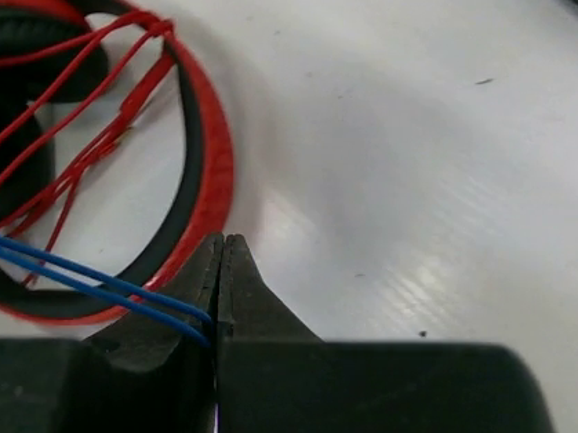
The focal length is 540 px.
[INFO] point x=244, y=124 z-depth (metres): 0.285
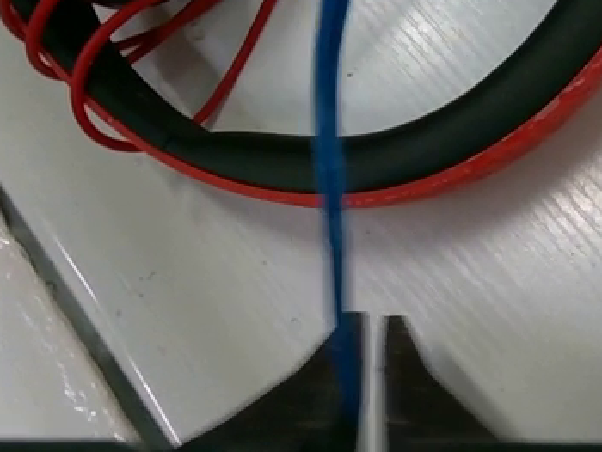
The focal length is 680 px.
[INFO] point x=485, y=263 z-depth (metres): 0.166
